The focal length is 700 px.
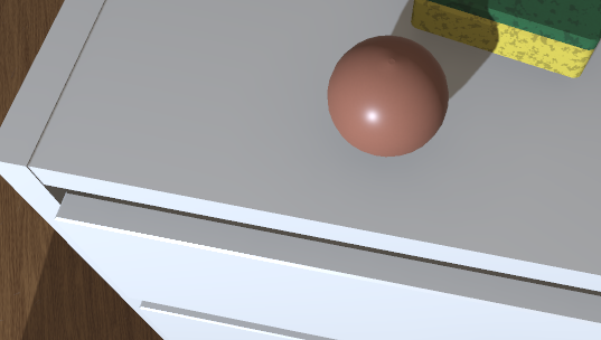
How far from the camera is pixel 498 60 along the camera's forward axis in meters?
0.275

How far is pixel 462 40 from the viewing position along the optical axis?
0.275m

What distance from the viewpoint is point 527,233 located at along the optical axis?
0.794ft

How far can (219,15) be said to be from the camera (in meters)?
0.291

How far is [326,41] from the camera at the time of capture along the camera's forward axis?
0.282 meters

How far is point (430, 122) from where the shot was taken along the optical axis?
23.0 centimetres

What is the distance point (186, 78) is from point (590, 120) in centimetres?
15.8

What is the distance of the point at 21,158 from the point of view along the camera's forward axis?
265 millimetres

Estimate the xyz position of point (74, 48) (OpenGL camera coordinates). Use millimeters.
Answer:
(-89, 48, -286)

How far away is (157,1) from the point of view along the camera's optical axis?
0.969ft

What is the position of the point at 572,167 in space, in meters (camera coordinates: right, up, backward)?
(0.101, 0.001, -0.252)

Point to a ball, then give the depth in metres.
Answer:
[387, 96], 0.223 metres
